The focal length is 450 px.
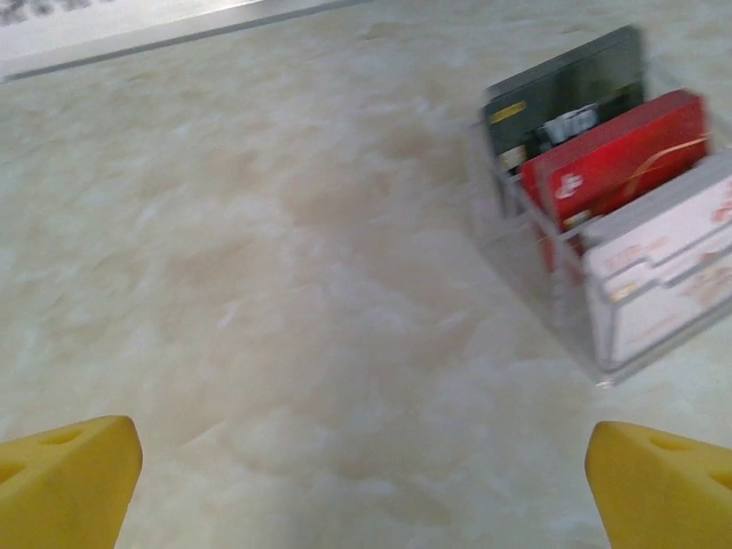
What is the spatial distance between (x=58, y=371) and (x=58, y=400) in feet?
0.06

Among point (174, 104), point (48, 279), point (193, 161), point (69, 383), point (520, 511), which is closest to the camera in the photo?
point (520, 511)

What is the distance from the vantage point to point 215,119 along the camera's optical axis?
34.4cm

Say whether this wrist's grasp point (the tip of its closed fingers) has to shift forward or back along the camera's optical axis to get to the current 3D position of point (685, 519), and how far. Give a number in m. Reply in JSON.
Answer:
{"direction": "back", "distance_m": 0.027}

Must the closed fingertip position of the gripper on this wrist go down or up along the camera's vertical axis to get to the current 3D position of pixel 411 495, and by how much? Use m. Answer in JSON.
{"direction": "down", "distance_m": 0.055}

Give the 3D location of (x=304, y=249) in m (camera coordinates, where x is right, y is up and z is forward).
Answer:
(-0.031, 0.016, 0.261)

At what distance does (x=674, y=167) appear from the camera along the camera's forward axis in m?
0.20

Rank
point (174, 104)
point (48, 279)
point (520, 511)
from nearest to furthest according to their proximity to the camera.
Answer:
1. point (520, 511)
2. point (48, 279)
3. point (174, 104)

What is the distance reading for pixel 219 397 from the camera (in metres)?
0.22

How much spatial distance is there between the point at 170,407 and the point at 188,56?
326 mm

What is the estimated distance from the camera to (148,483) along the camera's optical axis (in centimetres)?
20.0

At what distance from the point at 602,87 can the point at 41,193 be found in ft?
1.19

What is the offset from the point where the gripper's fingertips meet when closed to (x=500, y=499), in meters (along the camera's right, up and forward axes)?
(0.056, -0.054, 0.085)

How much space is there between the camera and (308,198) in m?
0.28

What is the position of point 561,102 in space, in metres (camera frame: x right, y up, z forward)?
(0.093, 0.081, 0.206)

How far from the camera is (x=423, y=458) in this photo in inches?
7.52

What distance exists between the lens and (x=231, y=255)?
266 mm

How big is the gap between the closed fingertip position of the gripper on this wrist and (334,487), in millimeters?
110

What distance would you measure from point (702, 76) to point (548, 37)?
0.357ft

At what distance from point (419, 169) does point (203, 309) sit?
0.15 meters

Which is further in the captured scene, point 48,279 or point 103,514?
point 48,279

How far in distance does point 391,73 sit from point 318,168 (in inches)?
4.38

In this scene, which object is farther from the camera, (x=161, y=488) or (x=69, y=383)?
(x=69, y=383)

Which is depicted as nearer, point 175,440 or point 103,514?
point 103,514

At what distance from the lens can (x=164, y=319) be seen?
0.25 meters

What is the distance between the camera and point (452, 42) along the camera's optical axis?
1.174 feet

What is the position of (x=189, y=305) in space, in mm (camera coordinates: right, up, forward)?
(-94, -15, 251)
